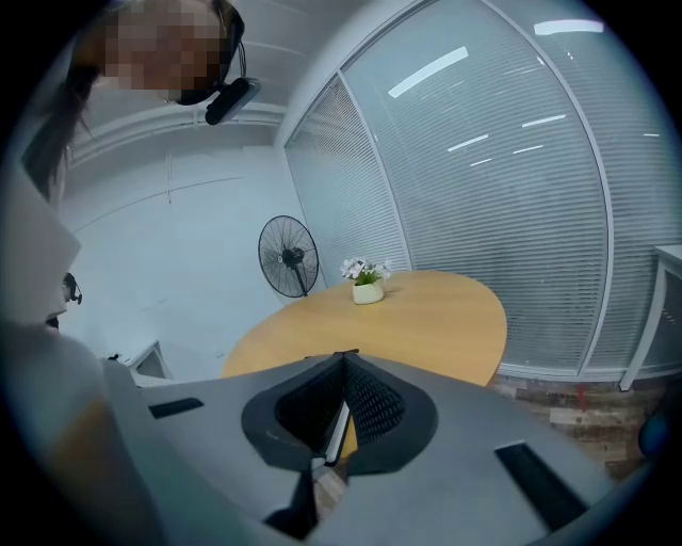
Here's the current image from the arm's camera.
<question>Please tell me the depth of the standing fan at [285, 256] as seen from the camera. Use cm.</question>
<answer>144.7 cm</answer>
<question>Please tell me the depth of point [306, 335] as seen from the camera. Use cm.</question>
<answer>50.1 cm</answer>
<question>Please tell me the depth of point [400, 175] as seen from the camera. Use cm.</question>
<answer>84.8 cm</answer>
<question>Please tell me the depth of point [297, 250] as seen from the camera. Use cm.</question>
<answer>148.1 cm</answer>
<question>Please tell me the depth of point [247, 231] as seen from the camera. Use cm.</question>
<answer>152.9 cm</answer>
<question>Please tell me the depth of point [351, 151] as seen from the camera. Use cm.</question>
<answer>101.8 cm</answer>
